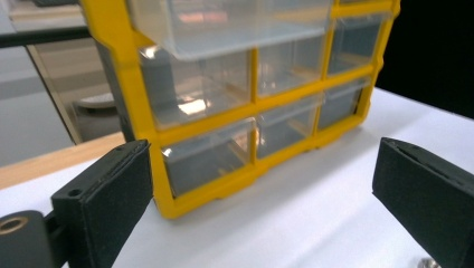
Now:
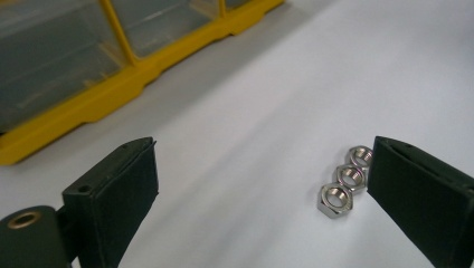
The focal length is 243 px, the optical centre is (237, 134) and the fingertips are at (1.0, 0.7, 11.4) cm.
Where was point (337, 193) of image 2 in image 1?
out of view
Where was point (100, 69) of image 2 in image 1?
[230, 163]
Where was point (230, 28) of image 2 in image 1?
[317, 144]
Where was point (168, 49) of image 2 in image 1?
[275, 155]
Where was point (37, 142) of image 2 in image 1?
[190, 207]
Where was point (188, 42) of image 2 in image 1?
[288, 152]
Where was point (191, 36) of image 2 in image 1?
[291, 148]
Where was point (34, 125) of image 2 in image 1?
[191, 195]
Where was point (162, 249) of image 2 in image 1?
out of view
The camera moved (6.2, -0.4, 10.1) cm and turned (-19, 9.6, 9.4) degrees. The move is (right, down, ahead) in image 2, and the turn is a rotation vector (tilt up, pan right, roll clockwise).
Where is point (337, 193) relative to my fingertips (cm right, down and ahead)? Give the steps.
Match in image 1: out of view, so can't triangulate
Depth by eye ≈ 17.2 cm
Right of the camera = (x - centre x) * depth / focal length = (337 - 237) * 17.2 / 243 = 7.1 cm
Down from the camera = (y - centre y) * depth / focal length = (193 - 134) * 17.2 / 243 = 4.2 cm
From the fingertips = (right, down, depth) - fingertips = (7.1, 4.2, 17.2) - (1.0, 0.7, 11.4) = (6.1, 3.5, 5.8) cm
If I closed now, would that point be between the fingertips? no
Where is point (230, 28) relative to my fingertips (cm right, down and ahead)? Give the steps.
Match in image 1: (317, 144)
Lens distortion: small
Corrected for the turn = (317, 144) rotated by (19, -9.6, -9.4) degrees = (270, 53)
Disparity in x = 270 - 230 = 40 px
Pixels from centre = 270 - 237 = 33 px
Depth = (focal length * move right - pixels from centre * move ahead) / disparity = (243 * 6.2 - 33 * 10.1) / 40 = (1506.6 - 333.3) / 40 = 1173.3 / 40 = 29.3 cm
Right of the camera = (x - centre x) * depth / focal length = (230 - 237) * 29.3 / 243 = -0.8 cm
Down from the camera = (y - centre y) * depth / focal length = (28 - 134) * 29.3 / 243 = -12.8 cm
From the fingertips = (right, down, depth) - fingertips = (-0.8, -12.8, 29.3) - (1.0, 0.7, 11.4) = (-1.8, -13.5, 17.9) cm
If I closed now, would that point be between the fingertips? no
